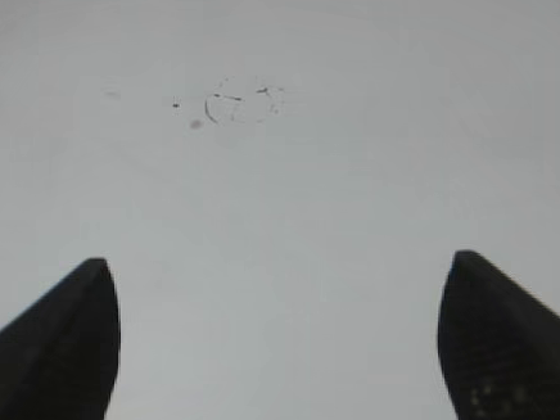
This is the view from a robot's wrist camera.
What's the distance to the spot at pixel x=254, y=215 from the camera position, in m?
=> approximately 0.392m
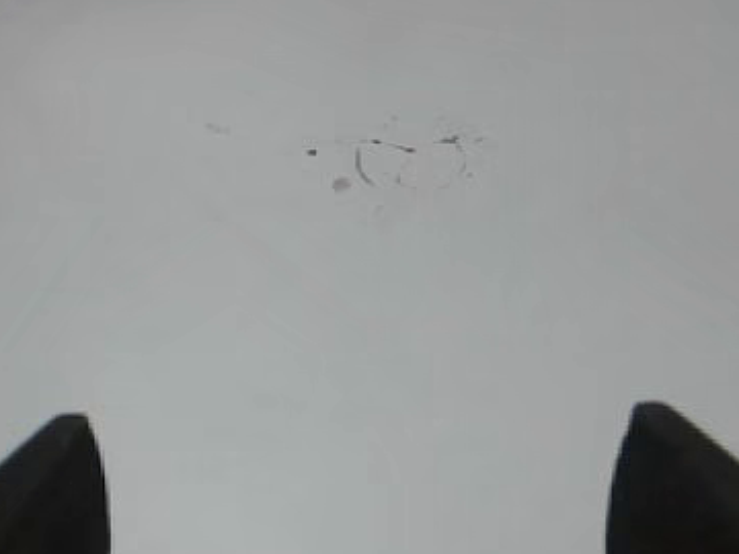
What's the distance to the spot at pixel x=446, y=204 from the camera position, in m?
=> approximately 0.428m
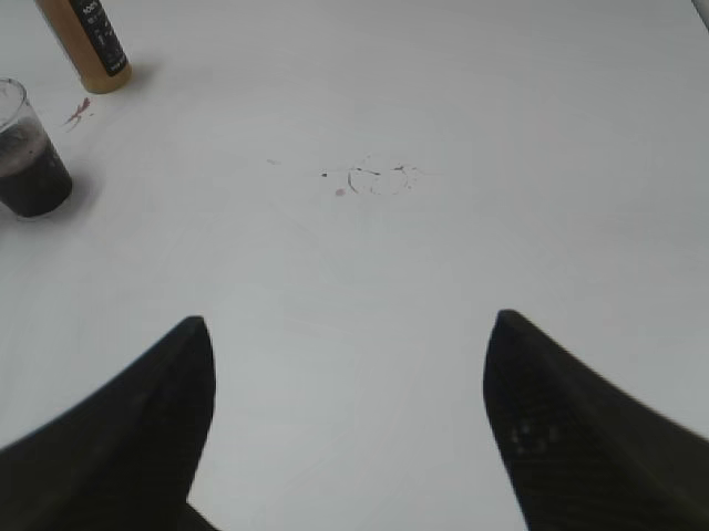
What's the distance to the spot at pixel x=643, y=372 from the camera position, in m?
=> approximately 0.334m
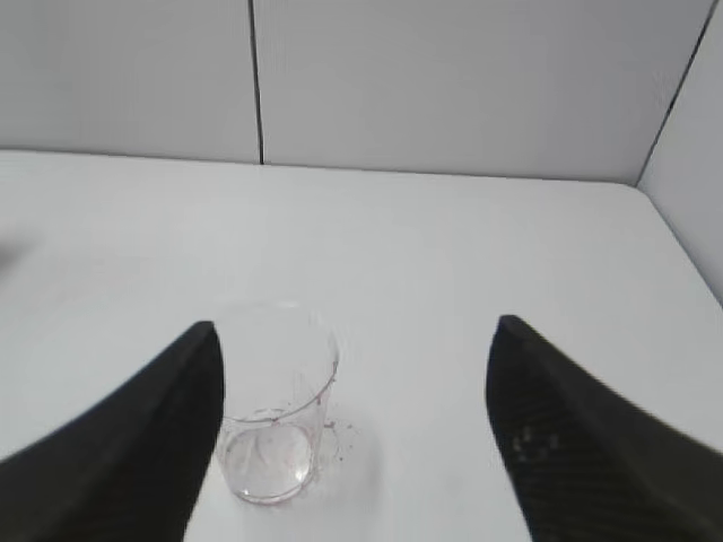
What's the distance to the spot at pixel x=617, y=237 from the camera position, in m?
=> approximately 0.484m
